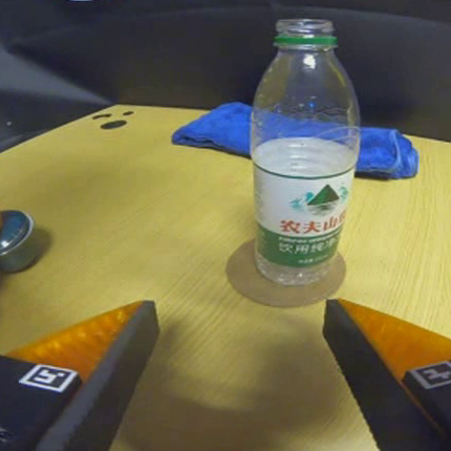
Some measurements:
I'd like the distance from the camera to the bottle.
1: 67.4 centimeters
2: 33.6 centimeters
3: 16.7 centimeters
3
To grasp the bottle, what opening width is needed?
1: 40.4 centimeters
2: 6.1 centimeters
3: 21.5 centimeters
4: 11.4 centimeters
2
